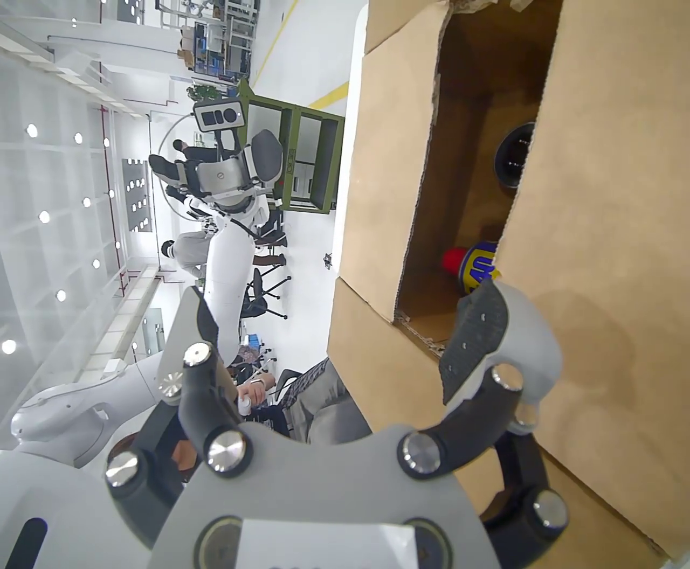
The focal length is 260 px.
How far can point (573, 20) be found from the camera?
0.094 metres

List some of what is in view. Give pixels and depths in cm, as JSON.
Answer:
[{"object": "spray can", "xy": [477, 268], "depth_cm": 24.7}]

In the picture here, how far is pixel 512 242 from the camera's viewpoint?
0.130 metres

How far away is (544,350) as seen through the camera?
69 millimetres

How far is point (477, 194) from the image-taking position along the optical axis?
1.032 feet

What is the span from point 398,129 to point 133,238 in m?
7.239

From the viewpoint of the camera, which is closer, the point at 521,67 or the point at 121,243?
the point at 521,67

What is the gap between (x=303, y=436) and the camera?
0.985 metres

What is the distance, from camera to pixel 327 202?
6.204 ft

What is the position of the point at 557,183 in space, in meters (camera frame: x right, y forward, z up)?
(0.101, 0.110, 0.042)

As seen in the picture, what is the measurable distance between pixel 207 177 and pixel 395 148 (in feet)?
0.814

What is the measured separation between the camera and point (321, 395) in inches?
38.08

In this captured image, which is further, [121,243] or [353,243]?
[121,243]

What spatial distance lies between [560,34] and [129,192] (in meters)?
7.279

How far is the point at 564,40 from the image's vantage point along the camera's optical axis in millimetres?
100

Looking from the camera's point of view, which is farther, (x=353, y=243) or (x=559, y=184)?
(x=353, y=243)

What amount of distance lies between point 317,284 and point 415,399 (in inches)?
92.16

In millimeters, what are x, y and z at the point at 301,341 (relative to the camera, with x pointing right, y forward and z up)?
(-411, 2981, -763)
